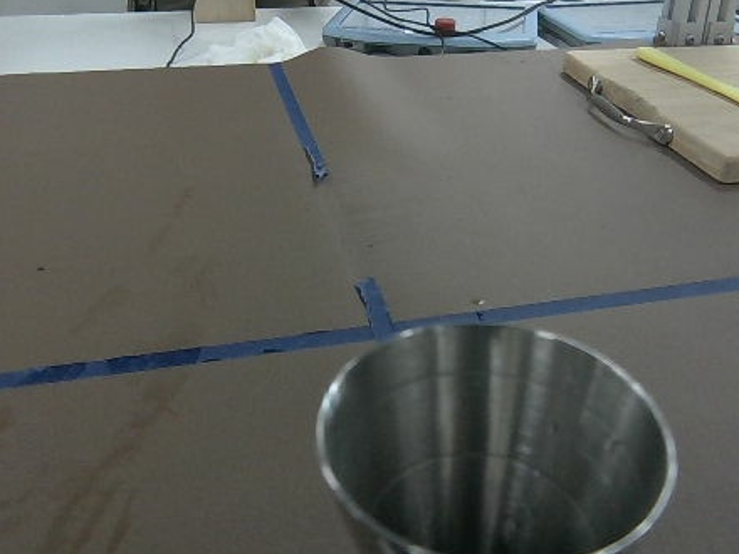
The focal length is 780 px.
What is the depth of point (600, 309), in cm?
34.5
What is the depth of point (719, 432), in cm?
27.7
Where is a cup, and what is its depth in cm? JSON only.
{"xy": [497, 464], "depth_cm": 15.4}
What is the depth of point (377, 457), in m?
0.144
